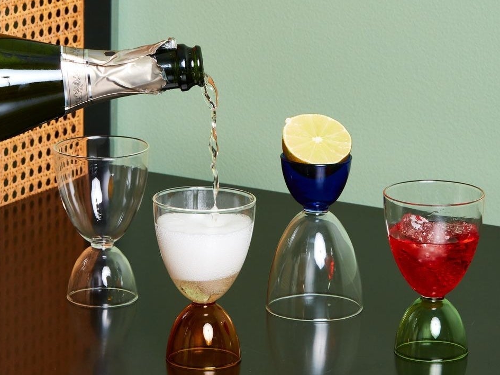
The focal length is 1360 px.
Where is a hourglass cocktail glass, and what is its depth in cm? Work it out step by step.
Pixel: (202, 268)
Edge pixels: (202, 367), (204, 187)
Size in pixels = sqrt((204 - 202)**2 + (367 - 187)**2) = 180 px
Real size ~ 13.8 cm
Distance = focal length * real size / size in pixels = 1360 * 13.8 / 180 = 104.3 cm
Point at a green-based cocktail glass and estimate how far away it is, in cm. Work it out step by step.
Pixel: (433, 260)
Edge pixels: (431, 360), (433, 179)
Size in pixels = sqrt((433 - 431)**2 + (360 - 179)**2) = 181 px
Real size ~ 14.1 cm
Distance = focal length * real size / size in pixels = 1360 * 14.1 / 181 = 105.9 cm
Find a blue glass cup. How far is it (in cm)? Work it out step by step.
Pixel: (314, 250)
Edge pixels: (314, 320), (315, 165)
Size in pixels = sqrt((315 - 314)**2 + (320 - 165)**2) = 155 px
Real size ~ 13.2 cm
Distance = focal length * real size / size in pixels = 1360 * 13.2 / 155 = 115.8 cm
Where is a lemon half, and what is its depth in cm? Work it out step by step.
Pixel: (315, 140)
Edge pixels: (282, 134), (351, 145)
Size in pixels = sqrt((351 - 282)**2 + (145 - 134)**2) = 70 px
Real size ~ 5.8 cm
Distance = focal length * real size / size in pixels = 1360 * 5.8 / 70 = 112.7 cm
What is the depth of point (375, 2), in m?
1.550
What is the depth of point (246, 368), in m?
1.050
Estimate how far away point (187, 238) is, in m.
1.019
